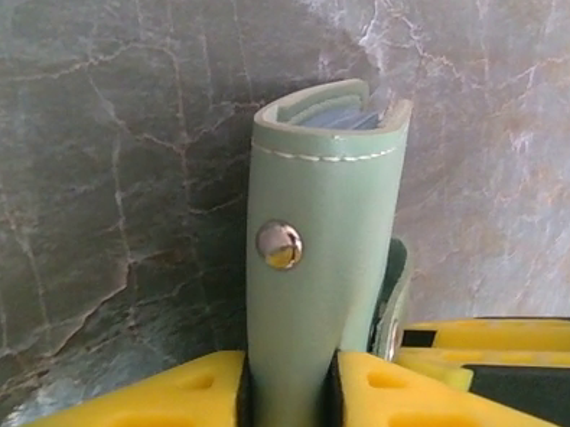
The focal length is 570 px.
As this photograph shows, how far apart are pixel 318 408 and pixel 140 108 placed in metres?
0.056

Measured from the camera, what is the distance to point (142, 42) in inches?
3.57

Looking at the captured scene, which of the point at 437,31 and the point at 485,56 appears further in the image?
the point at 485,56

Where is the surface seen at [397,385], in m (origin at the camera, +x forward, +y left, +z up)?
(0.080, -0.015, -0.024)

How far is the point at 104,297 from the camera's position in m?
0.097

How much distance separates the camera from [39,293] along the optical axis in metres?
0.088

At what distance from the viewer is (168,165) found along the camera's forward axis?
101 millimetres

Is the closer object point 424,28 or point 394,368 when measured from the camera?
point 394,368

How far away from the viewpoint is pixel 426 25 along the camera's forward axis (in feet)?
0.532

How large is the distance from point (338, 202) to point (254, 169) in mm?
13

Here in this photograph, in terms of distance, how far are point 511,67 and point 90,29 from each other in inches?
7.40

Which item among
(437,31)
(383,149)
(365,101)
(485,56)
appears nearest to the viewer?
(383,149)

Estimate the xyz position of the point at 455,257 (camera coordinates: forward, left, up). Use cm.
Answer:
(22.0, -6.5, -1.7)

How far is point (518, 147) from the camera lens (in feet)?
0.827

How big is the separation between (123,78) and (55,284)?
3.4cm

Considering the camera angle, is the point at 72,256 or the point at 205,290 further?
the point at 205,290

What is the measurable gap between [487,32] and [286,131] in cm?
15.4

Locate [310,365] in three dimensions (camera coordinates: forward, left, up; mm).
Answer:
(85, -4, -22)

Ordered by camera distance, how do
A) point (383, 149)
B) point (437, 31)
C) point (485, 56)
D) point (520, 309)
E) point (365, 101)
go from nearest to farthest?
point (383, 149) < point (365, 101) < point (437, 31) < point (485, 56) < point (520, 309)

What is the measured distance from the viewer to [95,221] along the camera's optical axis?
0.303 ft

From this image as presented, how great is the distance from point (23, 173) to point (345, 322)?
52 mm

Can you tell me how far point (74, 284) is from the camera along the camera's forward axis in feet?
0.302

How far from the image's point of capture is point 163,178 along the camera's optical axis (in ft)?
0.332
